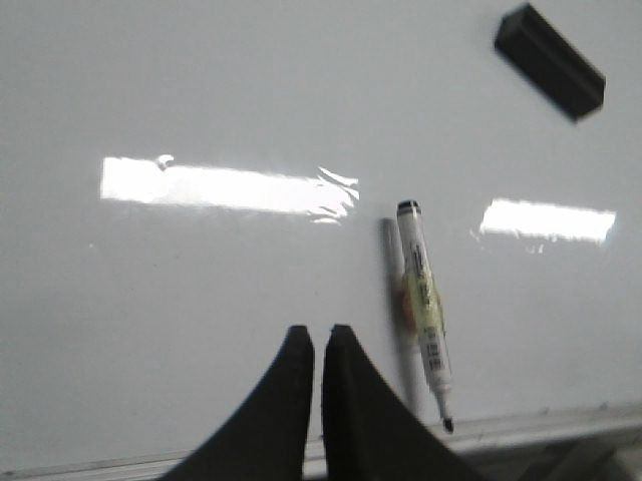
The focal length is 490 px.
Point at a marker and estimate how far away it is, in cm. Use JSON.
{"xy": [423, 302], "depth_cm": 29.6}
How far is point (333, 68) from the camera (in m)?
0.340
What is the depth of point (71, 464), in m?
0.197
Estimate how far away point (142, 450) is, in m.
0.210
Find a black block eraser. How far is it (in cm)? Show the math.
Pixel: (549, 60)
Edge pixels: (530, 84), (570, 44)
Apparent span = √((570 - 530)² + (84 - 44)²) = 57 px
Real span ≈ 5.0 cm
Distance = focal length × real span / apparent span = 490 × 5.0 / 57 = 43.0 cm
